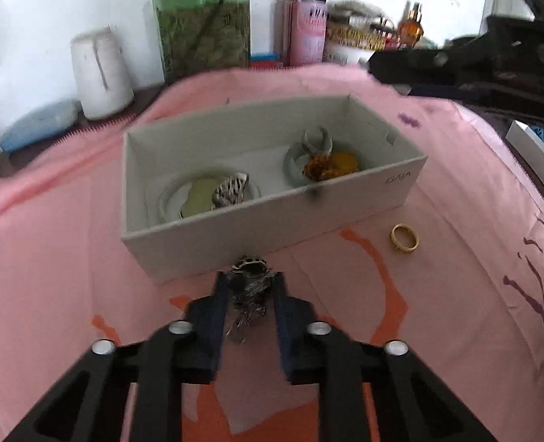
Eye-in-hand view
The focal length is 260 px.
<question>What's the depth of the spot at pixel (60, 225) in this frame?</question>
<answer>0.145 metres</answer>
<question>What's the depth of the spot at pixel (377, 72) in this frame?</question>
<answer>0.099 metres</answer>
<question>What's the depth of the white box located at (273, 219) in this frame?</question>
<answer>0.124 metres</answer>
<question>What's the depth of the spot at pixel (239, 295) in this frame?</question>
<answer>0.122 metres</answer>
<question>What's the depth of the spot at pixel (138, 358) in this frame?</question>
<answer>0.064 metres</answer>
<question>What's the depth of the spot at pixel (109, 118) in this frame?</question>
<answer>0.252 metres</answer>
